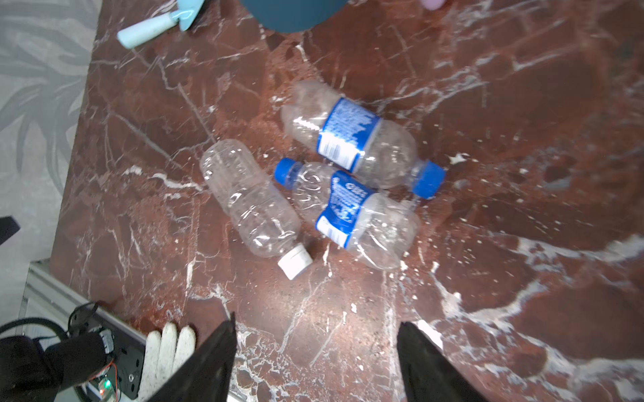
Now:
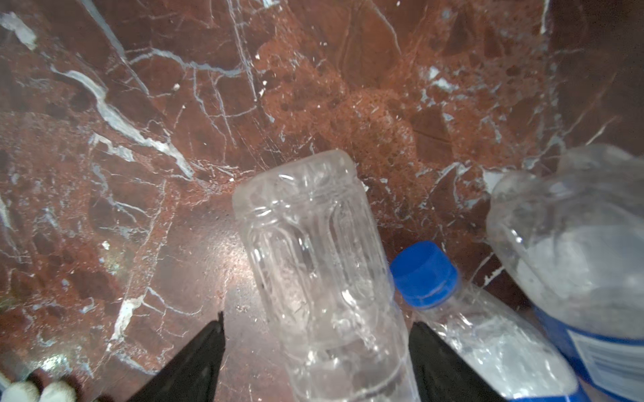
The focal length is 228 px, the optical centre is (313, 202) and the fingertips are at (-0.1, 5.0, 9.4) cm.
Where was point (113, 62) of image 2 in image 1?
[167, 162]
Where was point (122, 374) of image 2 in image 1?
[194, 305]
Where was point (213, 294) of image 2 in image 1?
[222, 239]
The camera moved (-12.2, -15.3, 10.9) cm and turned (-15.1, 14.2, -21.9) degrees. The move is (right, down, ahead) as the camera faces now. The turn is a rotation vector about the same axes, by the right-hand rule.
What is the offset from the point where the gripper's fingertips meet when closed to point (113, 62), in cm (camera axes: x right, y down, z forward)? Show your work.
Same point in image 1: (167, 162)
Lens distortion: small
With the camera's turn undone = (167, 162) rotated by (15.1, -14.2, 21.9) degrees = (93, -10)
Shift in y = -10 - 62 = -72 px
Pixels from centre = -10 - 202 = -212 px
Depth = (focal length * move down - pixels from centre * move ahead) / shift = (228 * (-15.3) - (-212) * 10.9) / (-72) = (-3488.4 - (-2310.8)) / (-72) = -1177.6 / (-72) = 16.4 cm
Right of the camera ≈ -14.5 cm
Down from the camera ≈ -9.6 cm
Offset = (right, down, depth) - fingertips = (-14.5, -9.6, 16.4) - (-0.1, 5.0, 9.4) = (-14.4, -14.6, 7.0) cm
Between the fingers? no
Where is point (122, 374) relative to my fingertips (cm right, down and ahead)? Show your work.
Same point in image 1: (194, 305)
Lens distortion: small
With the camera's turn undone = (194, 305) rotated by (15.1, -14.2, 21.9) degrees = (96, 185)
Shift in y = 185 - 374 = -189 px
Pixels from centre = 185 - 202 = -17 px
Depth = (focal length * move down - pixels from centre * move ahead) / shift = (228 * (-15.3) - (-17) * 10.9) / (-189) = (-3488.4 - (-185.3)) / (-189) = -3303.1 / (-189) = 17.5 cm
Right of the camera ≈ -14.8 cm
Down from the camera ≈ 12.4 cm
Offset = (right, down, depth) - fingertips = (-14.8, 12.4, 17.5) - (-0.1, 5.0, 9.4) = (-14.7, 7.4, 8.1) cm
Between the fingers? no
